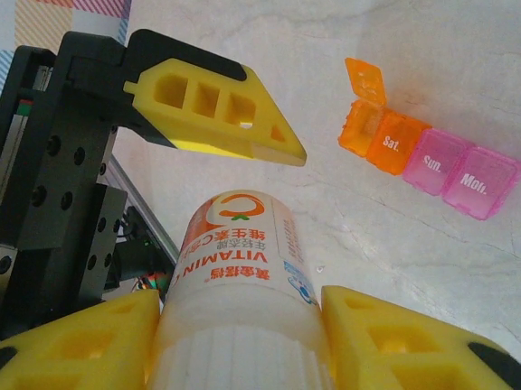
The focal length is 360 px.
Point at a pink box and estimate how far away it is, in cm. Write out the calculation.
Pixel: (486, 175)
Endpoints: (462, 212), (500, 153)
Span in the image = sqrt((500 - 462)^2 + (212 - 153)^2) = 70 px
Actual span: about 4.0 cm
Depth = focal length * actual span / span in the image = 360 * 4.0 / 70 = 20.6 cm
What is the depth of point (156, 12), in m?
0.540
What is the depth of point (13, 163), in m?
0.114
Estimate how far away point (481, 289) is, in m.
0.232
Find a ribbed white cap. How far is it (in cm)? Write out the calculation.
Pixel: (238, 357)
Endpoints: (159, 357), (317, 357)
Span in the image = 317 - 159 = 158 px
Actual span: about 3.2 cm
Depth = focal length * actual span / span in the image = 360 * 3.2 / 158 = 7.3 cm
